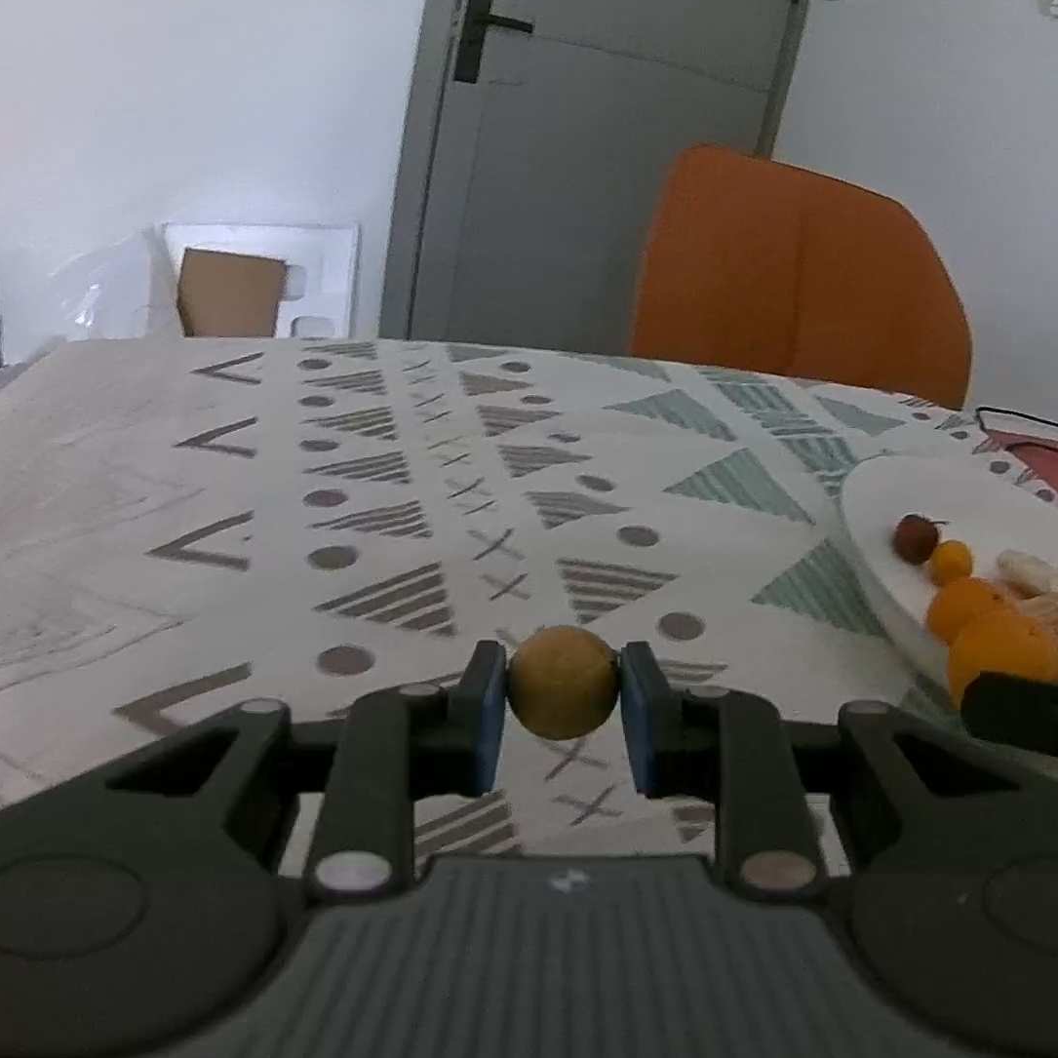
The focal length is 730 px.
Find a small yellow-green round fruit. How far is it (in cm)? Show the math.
Pixel: (561, 670)
Opposite edges: (562, 626), (562, 739)
Apparent size = 739 - 626 = 113 px
True size: about 2.3 cm
Distance = focal length * true size / apparent size = 730 * 2.3 / 113 = 14.9 cm
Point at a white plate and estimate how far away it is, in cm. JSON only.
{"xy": [983, 511], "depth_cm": 36.1}
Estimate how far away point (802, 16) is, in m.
1.443
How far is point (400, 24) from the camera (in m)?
1.288
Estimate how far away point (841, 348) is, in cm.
82.5
